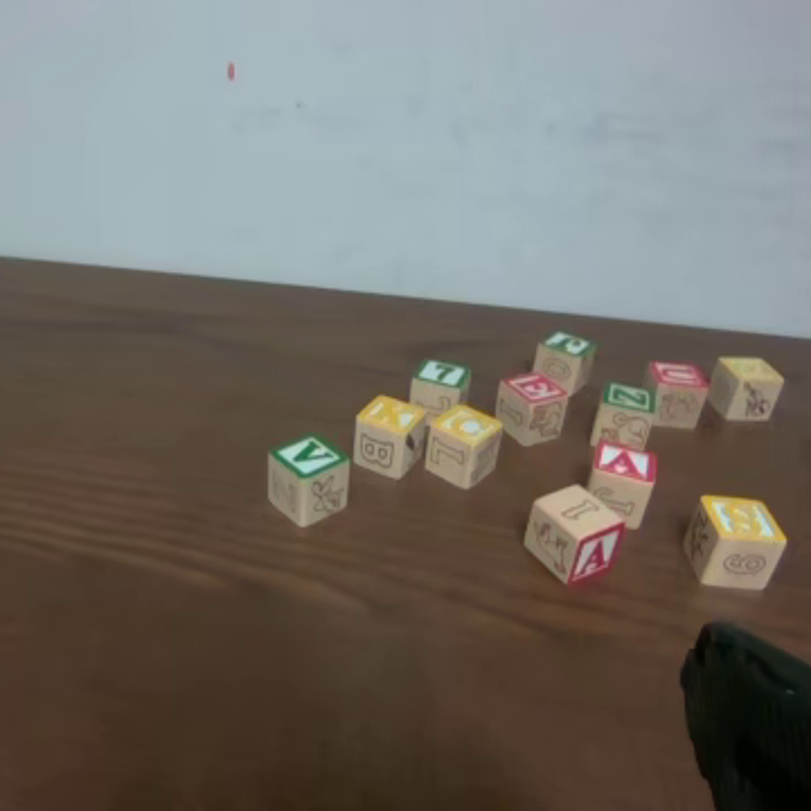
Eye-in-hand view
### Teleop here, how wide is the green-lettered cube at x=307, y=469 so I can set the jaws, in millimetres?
40 mm

